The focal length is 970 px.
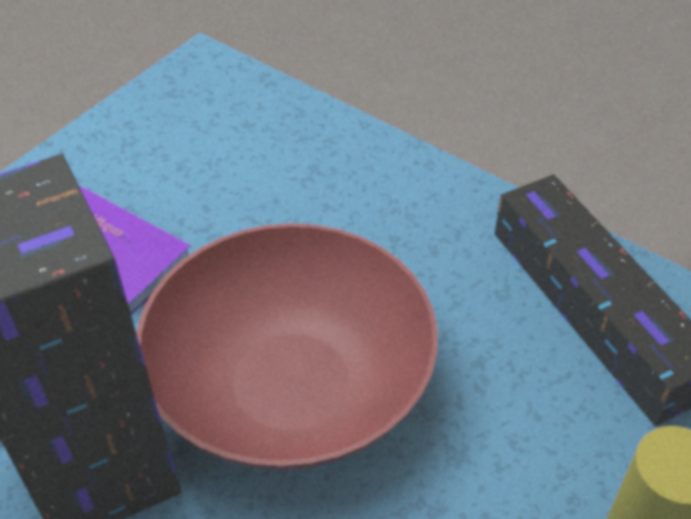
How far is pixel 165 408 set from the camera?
534mm

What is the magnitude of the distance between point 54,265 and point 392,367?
247mm

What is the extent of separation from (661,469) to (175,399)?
268mm

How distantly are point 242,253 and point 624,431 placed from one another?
257mm

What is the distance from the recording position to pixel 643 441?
18.47 inches

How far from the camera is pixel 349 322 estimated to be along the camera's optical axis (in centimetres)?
61.2

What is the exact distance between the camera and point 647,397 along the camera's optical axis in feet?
1.857

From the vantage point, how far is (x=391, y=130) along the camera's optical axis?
0.750m

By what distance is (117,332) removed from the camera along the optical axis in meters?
0.426

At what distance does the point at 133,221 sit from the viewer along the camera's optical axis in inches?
26.35

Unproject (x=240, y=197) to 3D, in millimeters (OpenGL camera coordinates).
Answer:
(-76, 45, -702)

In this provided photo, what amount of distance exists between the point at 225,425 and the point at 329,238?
0.134 m

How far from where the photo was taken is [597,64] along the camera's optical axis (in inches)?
75.87

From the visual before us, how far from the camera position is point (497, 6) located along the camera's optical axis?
2.062m

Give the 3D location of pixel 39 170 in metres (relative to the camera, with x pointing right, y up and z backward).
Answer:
(-0.135, 0.039, -0.430)

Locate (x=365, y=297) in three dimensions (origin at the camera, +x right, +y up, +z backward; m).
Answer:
(0.013, -0.024, -0.609)
